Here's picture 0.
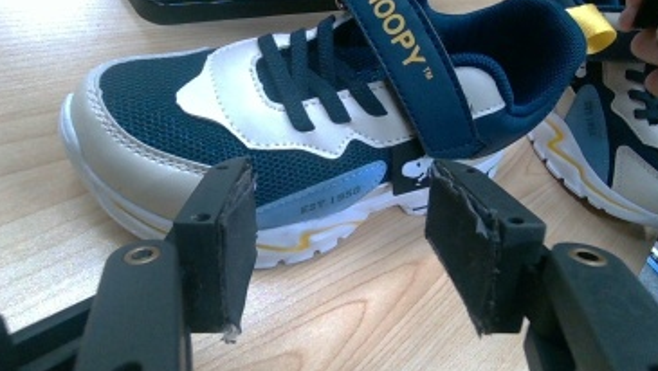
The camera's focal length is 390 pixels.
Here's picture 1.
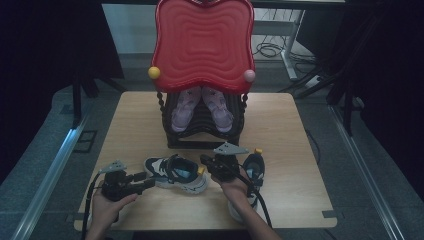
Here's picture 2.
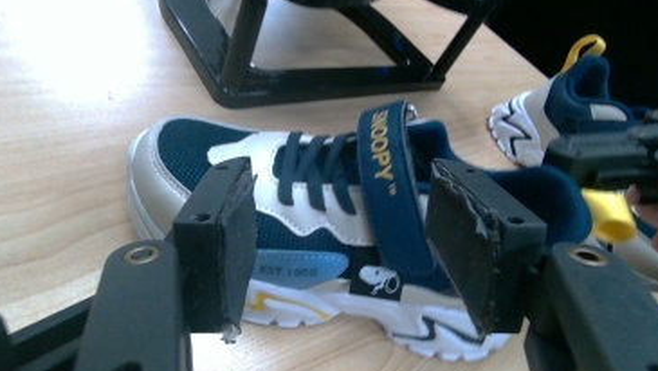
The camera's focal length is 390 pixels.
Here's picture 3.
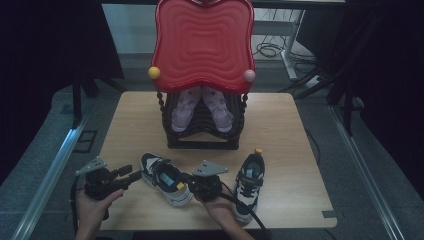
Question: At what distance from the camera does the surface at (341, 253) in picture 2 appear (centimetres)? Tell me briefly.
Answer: 17.7 centimetres, roughly.

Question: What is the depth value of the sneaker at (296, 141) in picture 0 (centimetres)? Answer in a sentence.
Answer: It's roughly 13.8 centimetres from the lens.

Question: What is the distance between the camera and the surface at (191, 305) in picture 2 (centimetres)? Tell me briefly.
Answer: Looks like 7.8 centimetres.

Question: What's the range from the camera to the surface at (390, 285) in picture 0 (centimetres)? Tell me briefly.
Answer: Roughly 18.8 centimetres from the viewpoint.

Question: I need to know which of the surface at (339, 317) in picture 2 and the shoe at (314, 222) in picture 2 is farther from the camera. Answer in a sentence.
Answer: It's the surface at (339, 317) in picture 2.

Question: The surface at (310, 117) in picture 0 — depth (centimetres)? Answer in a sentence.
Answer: I'd estimate 14.1 centimetres.

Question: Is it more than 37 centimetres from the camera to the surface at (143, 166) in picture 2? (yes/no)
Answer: No.

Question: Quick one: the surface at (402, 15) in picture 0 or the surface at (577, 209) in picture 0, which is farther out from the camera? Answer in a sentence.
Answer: The surface at (577, 209) in picture 0 is farther.

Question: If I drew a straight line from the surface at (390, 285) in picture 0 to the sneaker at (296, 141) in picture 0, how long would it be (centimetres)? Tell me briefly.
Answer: Looks like 9.0 centimetres.

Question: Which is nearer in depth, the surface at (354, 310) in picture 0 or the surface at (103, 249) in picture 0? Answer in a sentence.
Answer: The surface at (103, 249) in picture 0 sits closer.

